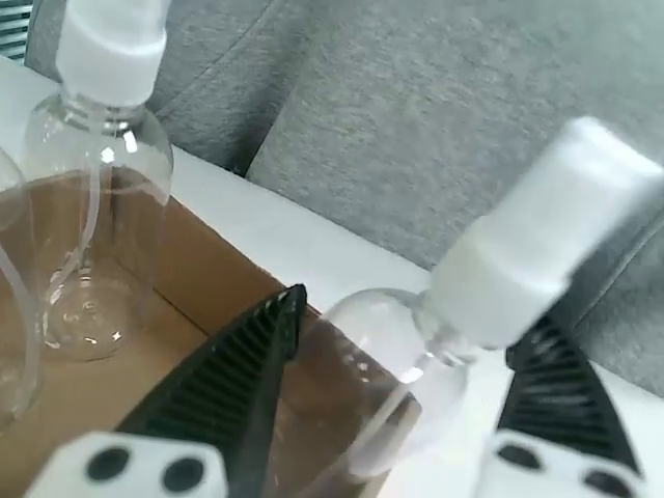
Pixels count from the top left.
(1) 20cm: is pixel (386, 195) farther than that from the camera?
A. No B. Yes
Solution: B. Yes
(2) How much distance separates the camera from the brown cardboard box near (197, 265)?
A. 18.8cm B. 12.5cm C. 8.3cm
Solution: A. 18.8cm
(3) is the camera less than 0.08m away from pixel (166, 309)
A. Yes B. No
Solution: B. No
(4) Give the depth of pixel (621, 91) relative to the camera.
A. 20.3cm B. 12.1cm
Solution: A. 20.3cm
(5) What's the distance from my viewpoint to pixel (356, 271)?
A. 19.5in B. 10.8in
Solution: B. 10.8in
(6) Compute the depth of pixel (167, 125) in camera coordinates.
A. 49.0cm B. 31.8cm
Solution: B. 31.8cm
